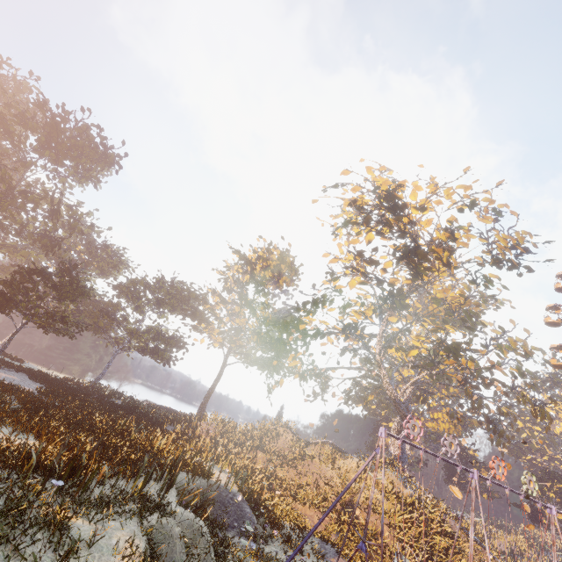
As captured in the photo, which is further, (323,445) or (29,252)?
(29,252)

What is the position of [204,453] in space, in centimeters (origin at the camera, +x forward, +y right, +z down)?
(1983, -542, 1218)

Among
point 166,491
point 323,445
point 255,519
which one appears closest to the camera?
point 166,491

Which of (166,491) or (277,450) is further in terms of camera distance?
(277,450)

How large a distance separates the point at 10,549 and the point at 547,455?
299 feet

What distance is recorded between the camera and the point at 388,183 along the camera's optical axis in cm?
1895

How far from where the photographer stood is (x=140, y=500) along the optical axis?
8.43 meters

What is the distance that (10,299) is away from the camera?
19.8 m

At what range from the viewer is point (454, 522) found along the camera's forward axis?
76.4 ft

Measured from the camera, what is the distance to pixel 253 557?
34.3 feet

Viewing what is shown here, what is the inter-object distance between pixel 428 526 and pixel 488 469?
43213 millimetres

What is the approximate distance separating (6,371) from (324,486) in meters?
25.6

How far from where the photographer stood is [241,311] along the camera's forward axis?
139 ft

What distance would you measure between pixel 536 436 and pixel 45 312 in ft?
300

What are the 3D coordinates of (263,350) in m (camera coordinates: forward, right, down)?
(47.16, -2.87, 11.72)

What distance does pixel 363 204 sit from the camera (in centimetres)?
2158

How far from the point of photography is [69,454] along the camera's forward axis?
9500mm

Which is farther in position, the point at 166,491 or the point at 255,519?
the point at 255,519

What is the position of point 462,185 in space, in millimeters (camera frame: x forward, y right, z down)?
(19516, 12594, -6617)

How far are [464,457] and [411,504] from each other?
4275 cm

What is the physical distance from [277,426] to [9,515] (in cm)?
2473

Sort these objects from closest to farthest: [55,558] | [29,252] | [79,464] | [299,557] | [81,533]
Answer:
[55,558] < [81,533] < [79,464] < [299,557] < [29,252]

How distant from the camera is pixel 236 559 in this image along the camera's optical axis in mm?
9961
